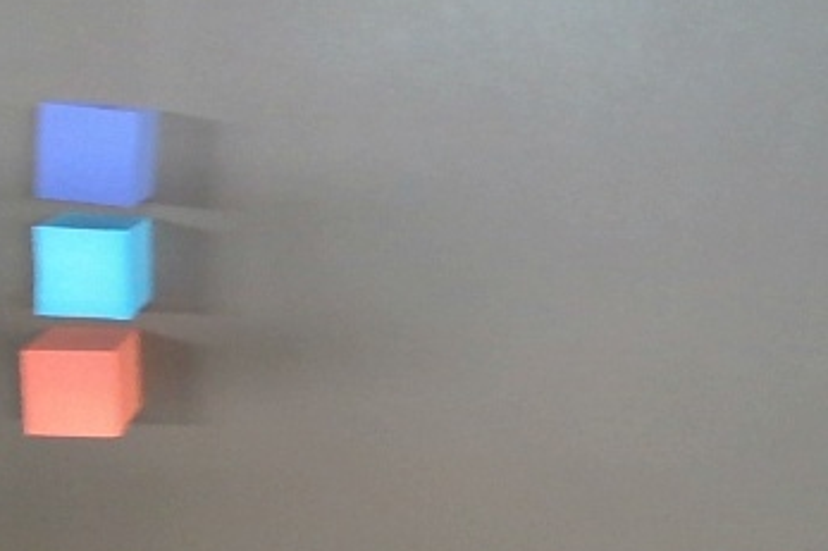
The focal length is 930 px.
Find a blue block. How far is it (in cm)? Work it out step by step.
Location: (91, 254)
Edge pixels: (34, 265), (151, 265)
Span in pixels = 151 - 34 = 117 px
Actual span ≈ 7.7 cm
Depth = focal length × actual span / span in pixels = 930 × 7.7 / 117 = 61.2 cm
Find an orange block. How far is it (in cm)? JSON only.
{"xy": [79, 370], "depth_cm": 60.5}
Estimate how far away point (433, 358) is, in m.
0.670
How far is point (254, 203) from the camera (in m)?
0.644
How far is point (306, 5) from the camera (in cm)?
61.4
